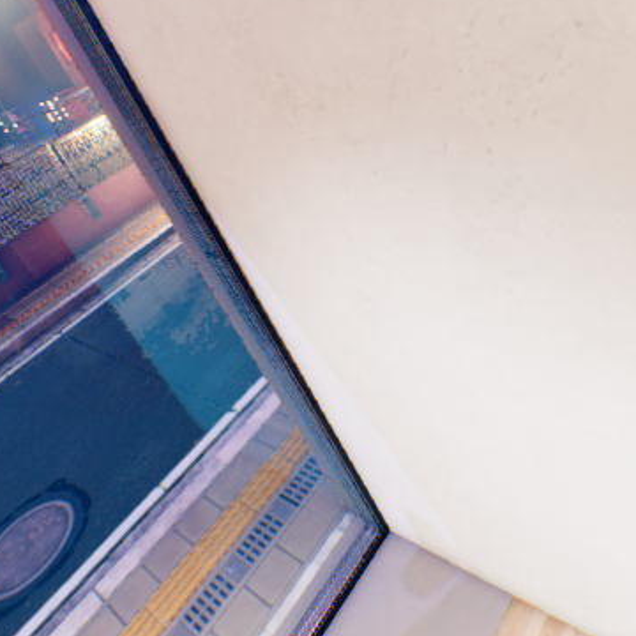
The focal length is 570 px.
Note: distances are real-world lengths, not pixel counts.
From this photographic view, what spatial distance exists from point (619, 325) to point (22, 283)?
12.5m

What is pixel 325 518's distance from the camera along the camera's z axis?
456 cm

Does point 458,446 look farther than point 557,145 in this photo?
Yes

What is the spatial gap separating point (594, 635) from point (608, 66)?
3160mm

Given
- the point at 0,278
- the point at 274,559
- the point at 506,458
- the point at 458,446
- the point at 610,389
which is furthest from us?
the point at 0,278

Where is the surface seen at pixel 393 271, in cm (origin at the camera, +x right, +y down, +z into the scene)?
(30, -19, 217)

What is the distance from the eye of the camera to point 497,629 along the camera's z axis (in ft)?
11.4

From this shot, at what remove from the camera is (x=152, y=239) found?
11.6 metres

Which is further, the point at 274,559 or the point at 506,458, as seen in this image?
the point at 274,559

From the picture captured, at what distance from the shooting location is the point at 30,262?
1198 centimetres

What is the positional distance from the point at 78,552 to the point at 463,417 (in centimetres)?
466

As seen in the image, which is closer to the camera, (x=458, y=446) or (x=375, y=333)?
(x=375, y=333)

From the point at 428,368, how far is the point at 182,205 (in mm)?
1440

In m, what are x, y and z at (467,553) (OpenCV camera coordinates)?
(0.93, 1.42, 3.62)

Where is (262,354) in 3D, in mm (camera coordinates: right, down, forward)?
(-337, 203, 3592)

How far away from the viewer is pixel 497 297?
1899mm

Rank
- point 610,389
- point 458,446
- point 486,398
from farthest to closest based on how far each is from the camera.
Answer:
point 458,446 > point 486,398 > point 610,389

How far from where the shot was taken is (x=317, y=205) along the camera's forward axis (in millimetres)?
2203

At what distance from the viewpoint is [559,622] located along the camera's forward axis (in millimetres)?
3354

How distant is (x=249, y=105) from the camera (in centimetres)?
205

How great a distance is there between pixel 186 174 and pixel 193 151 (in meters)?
0.19

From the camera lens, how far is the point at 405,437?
309 centimetres

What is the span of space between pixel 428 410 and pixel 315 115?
59.7 inches
